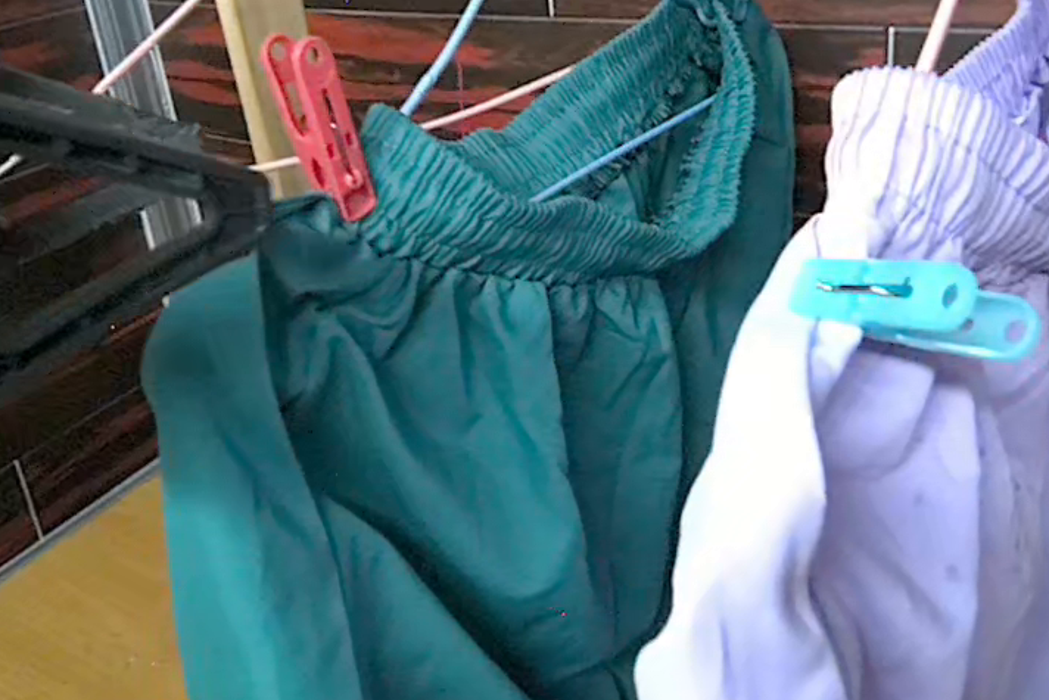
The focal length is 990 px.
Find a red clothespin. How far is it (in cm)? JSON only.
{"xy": [302, 62], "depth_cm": 29.2}
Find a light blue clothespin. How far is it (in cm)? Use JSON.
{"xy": [911, 301], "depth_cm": 19.8}
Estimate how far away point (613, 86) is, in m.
0.451
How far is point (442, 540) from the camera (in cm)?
35.9
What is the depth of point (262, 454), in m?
0.292
